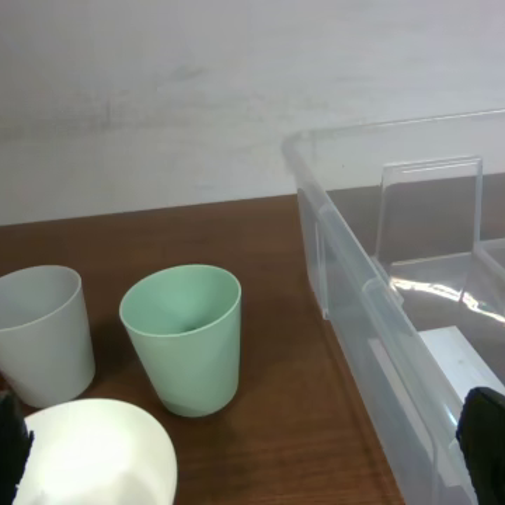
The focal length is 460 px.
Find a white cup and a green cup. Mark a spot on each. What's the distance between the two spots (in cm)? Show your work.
White cup: pixel (24, 349), depth ~ 29.0 cm
Green cup: pixel (180, 307), depth ~ 33.6 cm
Gap across the image ~ 9.5 cm
Depth gap = 33.6 - 29.0 = 4.6 cm
Straight-line distance = sqrt(gap across the image**2 + depth gap**2) = sqrt(9.5**2 + 4.6**2) = 10.6 cm
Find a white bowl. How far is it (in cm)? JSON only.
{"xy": [101, 458], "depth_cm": 27.0}
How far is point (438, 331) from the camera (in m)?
0.36
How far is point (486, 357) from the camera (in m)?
0.33
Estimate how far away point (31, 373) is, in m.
0.30
